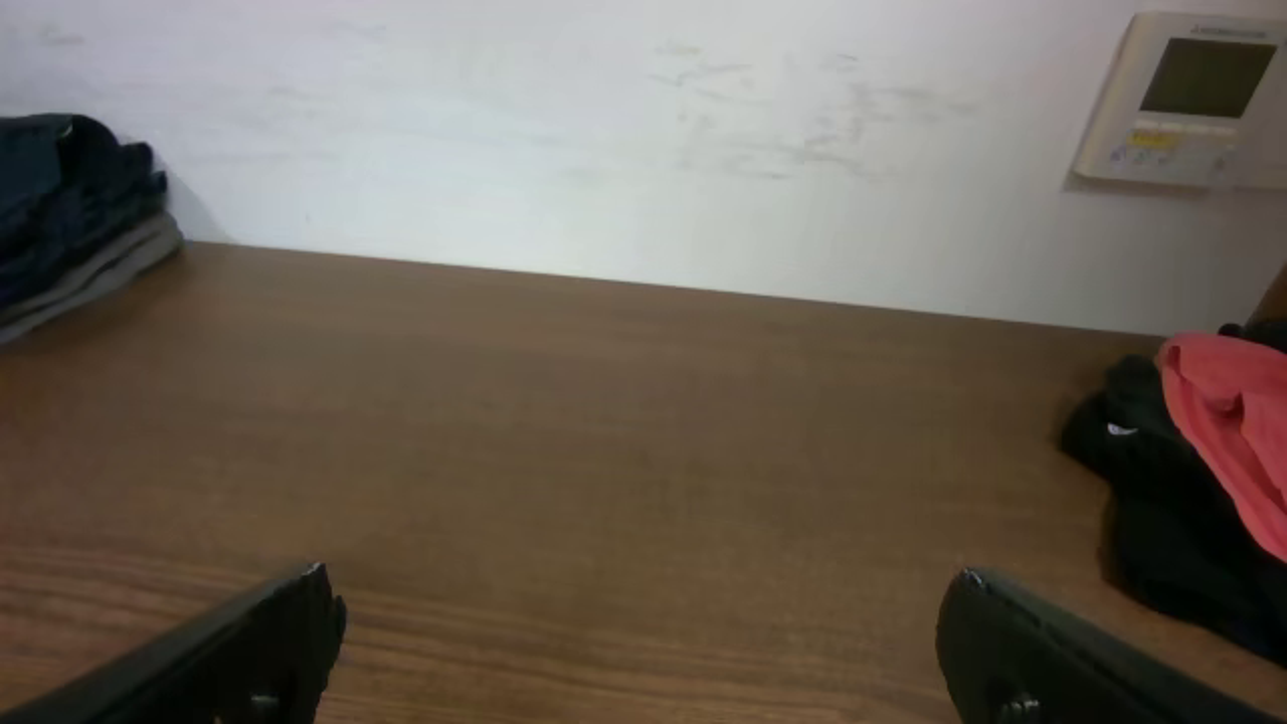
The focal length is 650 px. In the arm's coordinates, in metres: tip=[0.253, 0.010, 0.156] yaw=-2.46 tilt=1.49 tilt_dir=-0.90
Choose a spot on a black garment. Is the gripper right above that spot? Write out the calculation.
Black garment: pixel (1195, 572)
Where the gripper would land: below the image
Gap right in the image ≈ 0.300 m
Gap up in the image ≈ 0.173 m
Image right, in the arm's axes = (cos(yaw), sin(yaw)) = (cos(-2.46), sin(-2.46)) = (-0.777, -0.630)
Image up, in the arm's axes = (-sin(yaw), cos(yaw)) = (0.630, -0.777)
Move = gap right × image right + gap up × image up = 0.300 × (-0.777, -0.630) + 0.173 × (0.630, -0.777) = (-0.124, -0.323) m
New position = tip + move = (0.253, 0.010) + (-0.124, -0.323) = (0.129, -0.313) m
Distance to move = √((-0.124)² + (-0.323)²) = 0.346 m
Lined up (within 0.02 m)? 0.346 ≥ 0.02, so no
